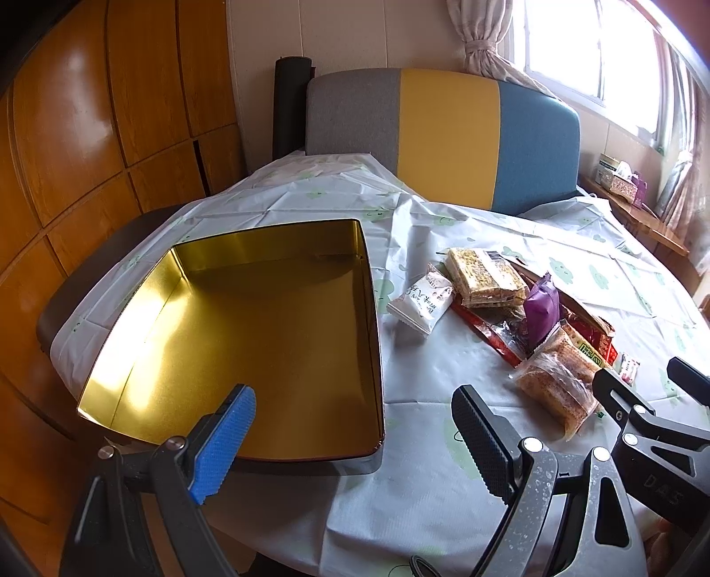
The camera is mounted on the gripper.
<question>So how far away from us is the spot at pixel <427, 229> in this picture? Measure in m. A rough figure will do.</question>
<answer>It's about 0.40 meters away.</answer>
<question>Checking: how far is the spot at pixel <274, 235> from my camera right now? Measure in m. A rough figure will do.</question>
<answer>I'd estimate 0.34 meters.</answer>
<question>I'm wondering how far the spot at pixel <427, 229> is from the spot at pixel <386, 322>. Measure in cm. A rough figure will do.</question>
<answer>Looks like 20 centimeters.</answer>
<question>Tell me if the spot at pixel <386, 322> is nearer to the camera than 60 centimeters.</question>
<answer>yes</answer>
